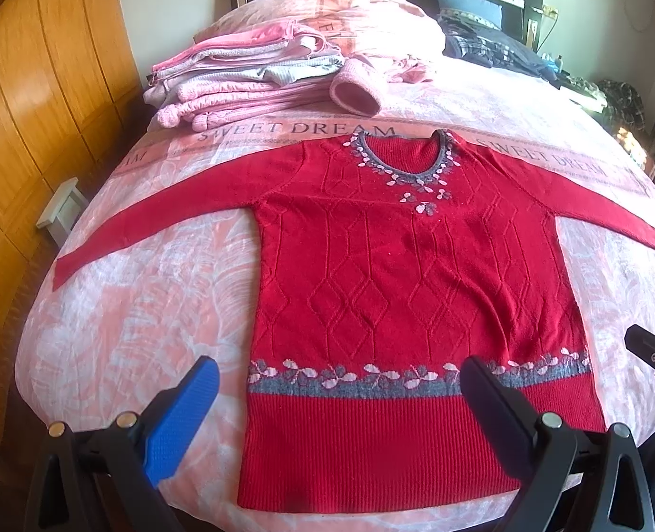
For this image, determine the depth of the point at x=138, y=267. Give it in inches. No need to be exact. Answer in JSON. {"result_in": 14}
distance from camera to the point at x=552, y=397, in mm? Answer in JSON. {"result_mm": 213}
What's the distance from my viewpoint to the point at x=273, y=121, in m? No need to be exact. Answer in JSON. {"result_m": 0.56}
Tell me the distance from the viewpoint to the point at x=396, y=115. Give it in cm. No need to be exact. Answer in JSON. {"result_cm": 56}
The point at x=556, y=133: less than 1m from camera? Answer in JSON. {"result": true}
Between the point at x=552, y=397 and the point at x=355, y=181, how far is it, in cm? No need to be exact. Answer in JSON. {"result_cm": 38}
